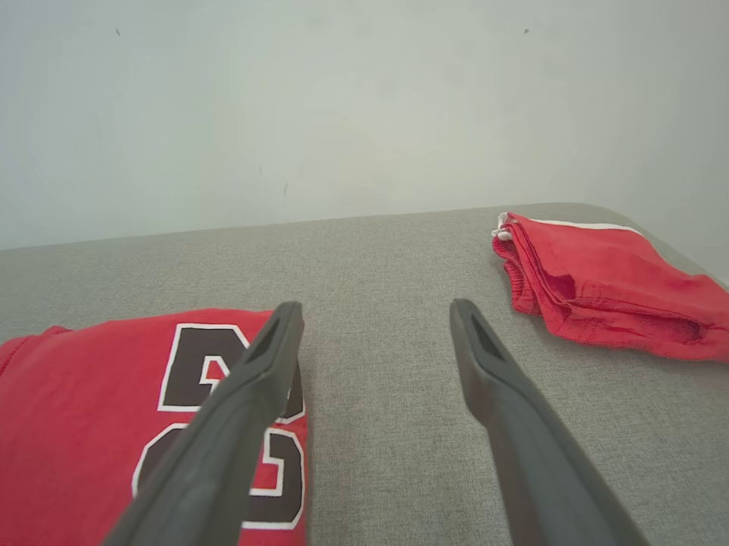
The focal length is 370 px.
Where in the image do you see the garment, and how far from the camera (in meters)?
(70, 425), 0.181 meters

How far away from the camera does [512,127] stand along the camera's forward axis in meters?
0.595

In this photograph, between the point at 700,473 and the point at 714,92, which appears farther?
the point at 714,92

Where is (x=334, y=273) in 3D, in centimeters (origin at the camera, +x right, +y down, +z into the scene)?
(-2.8, 0.0, 35.7)

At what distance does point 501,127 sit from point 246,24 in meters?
0.401

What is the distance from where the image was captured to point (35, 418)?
0.615ft

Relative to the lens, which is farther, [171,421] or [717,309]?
[717,309]

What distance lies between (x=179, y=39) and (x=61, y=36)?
0.170 metres

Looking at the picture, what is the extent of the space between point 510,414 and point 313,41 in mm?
604

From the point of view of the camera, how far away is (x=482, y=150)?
61.3cm

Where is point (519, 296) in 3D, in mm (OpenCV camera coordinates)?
(120, 18, 280)

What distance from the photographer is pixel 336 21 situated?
1.761 feet

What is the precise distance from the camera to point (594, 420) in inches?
7.96

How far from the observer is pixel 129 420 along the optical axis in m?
0.179

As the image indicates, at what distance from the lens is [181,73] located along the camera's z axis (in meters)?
0.573

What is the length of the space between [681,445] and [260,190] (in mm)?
632

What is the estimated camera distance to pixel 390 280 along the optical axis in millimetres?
337

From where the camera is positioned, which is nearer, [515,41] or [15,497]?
[15,497]
